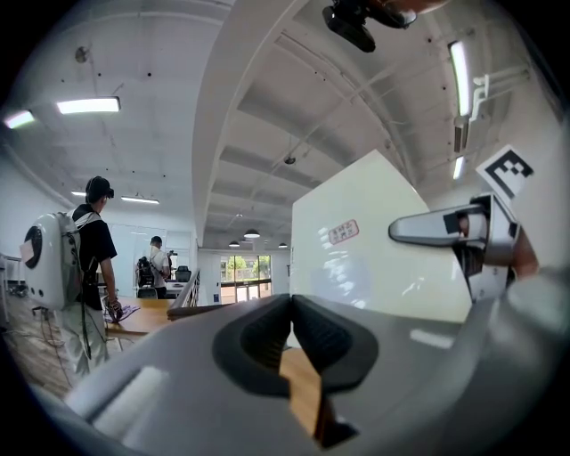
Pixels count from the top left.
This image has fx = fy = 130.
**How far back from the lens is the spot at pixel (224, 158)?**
108.7 inches

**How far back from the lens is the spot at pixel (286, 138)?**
98.8 inches

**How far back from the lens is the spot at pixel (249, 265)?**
265.8 inches

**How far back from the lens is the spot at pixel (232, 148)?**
103.9 inches

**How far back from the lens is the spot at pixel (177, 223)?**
153.1 inches

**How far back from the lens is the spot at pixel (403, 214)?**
5.8 inches

